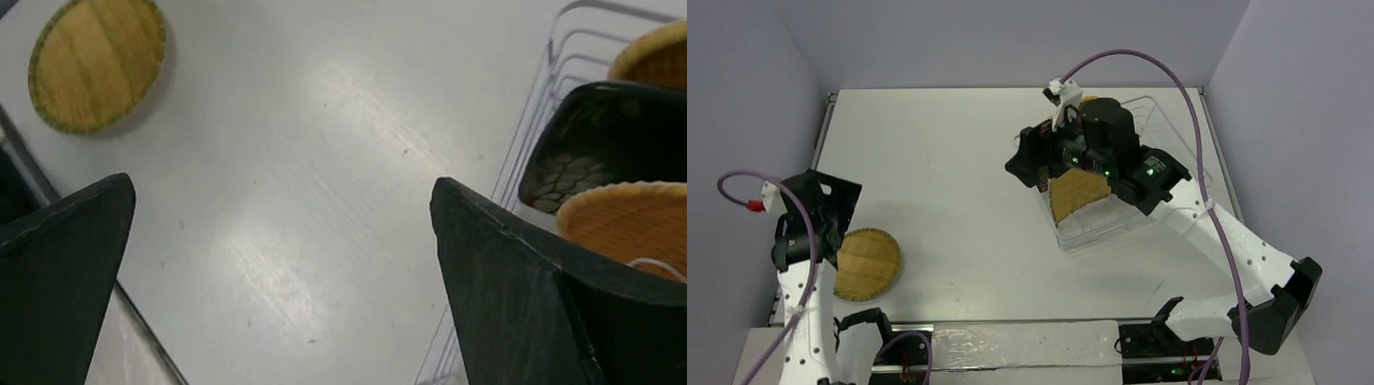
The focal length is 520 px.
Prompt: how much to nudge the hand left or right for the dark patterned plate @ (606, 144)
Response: right 17.9 cm

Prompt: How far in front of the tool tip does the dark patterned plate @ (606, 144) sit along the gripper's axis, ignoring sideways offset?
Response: about 9.9 cm

